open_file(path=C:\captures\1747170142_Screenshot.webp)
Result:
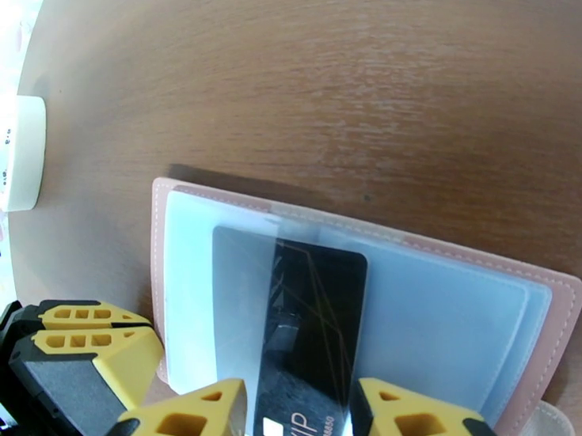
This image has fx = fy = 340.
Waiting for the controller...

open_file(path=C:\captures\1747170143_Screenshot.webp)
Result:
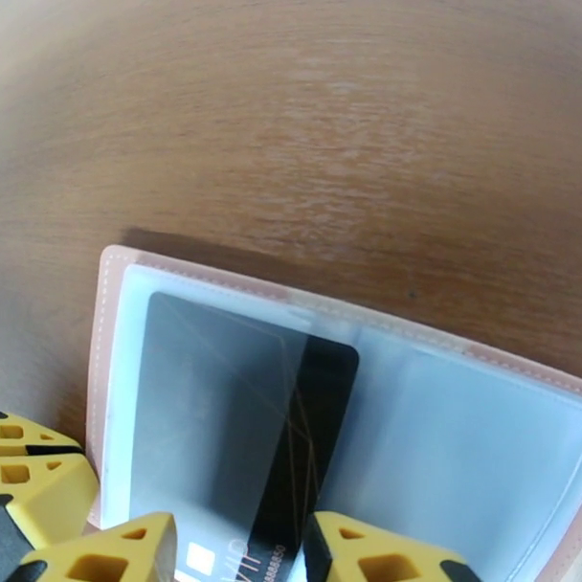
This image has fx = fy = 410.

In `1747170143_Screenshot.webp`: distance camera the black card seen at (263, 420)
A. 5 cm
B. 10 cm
B
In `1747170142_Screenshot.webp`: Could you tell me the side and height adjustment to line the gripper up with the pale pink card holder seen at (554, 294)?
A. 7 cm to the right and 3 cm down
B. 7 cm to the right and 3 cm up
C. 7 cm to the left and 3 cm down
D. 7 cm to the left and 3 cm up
B
